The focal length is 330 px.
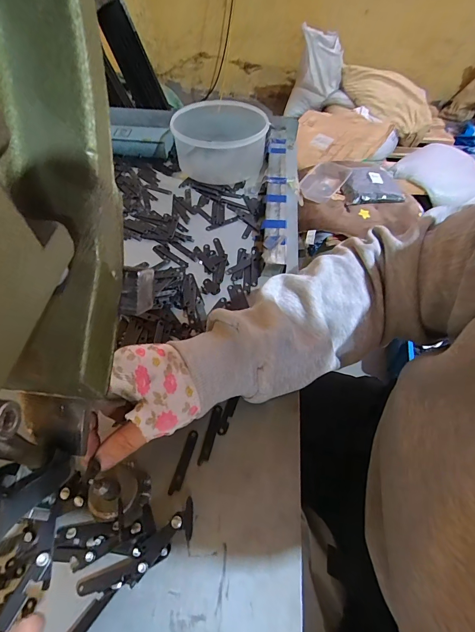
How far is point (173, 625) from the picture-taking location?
0.747 feet

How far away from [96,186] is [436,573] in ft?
0.975

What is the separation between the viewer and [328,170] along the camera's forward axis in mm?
1028

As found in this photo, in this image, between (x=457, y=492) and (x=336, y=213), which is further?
(x=336, y=213)

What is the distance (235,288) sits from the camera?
399mm

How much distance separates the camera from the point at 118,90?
127.3 centimetres

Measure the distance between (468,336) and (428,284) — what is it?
0.228ft

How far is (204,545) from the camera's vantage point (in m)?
0.253

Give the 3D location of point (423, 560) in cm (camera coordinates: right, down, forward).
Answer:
(12.7, 16.6, 22.2)

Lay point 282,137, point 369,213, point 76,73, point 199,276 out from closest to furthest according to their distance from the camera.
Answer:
point 76,73 < point 199,276 < point 282,137 < point 369,213

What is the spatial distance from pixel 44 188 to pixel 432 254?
281 millimetres

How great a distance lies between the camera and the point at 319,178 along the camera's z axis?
102.0 centimetres

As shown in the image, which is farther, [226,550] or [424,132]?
[424,132]

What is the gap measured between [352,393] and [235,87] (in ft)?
8.710

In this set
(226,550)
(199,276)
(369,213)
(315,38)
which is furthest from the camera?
(315,38)

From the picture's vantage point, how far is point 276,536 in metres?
0.256

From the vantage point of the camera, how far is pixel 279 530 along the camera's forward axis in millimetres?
258

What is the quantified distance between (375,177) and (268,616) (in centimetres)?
103.6

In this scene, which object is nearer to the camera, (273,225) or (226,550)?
(226,550)

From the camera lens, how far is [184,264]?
1.371 feet

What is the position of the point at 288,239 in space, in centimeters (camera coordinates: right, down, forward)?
(6.5, -9.9, 42.2)

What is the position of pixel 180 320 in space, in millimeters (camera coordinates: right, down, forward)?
(-65, 5, 369)

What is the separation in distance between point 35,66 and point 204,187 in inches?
16.65
